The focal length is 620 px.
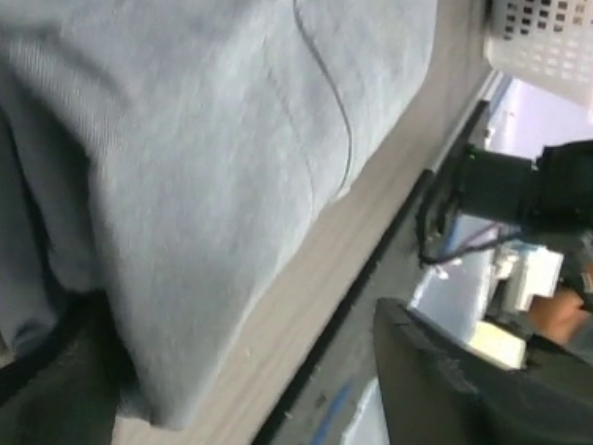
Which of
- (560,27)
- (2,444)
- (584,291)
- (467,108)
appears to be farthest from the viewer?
(584,291)

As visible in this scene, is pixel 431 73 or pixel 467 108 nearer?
pixel 431 73

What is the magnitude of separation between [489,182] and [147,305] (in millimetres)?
467

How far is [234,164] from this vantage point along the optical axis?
0.16 m

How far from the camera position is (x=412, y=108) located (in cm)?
42.5

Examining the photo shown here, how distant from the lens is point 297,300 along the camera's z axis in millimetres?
322

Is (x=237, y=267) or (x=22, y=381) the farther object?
(x=237, y=267)

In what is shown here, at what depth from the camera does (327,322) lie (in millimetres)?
384

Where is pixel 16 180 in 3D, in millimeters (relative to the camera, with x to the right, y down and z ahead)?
(-65, -10, 141)

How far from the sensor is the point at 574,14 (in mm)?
506

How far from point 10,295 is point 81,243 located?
28 mm

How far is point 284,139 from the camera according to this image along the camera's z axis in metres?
0.19

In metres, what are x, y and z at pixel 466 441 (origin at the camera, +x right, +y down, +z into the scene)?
(0.023, 0.030, 0.086)

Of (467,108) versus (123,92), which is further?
(467,108)

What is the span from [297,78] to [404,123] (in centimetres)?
23.3

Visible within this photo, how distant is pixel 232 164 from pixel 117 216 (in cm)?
4.6

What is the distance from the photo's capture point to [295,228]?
19.8cm

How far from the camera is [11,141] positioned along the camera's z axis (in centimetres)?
13.7

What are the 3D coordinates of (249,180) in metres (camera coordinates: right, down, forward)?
(-0.013, -0.012, 0.171)

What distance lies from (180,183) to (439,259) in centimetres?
45.8

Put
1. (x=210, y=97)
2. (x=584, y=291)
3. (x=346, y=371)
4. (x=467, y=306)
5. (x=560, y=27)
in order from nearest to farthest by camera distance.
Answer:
1. (x=210, y=97)
2. (x=346, y=371)
3. (x=560, y=27)
4. (x=467, y=306)
5. (x=584, y=291)

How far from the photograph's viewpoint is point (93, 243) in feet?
0.45

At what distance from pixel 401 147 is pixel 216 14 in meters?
0.29
